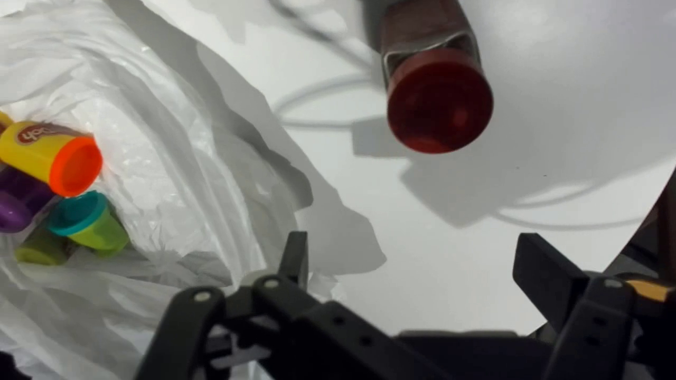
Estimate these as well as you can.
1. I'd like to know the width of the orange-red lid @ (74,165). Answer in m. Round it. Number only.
0.05
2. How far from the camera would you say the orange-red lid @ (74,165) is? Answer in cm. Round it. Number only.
31
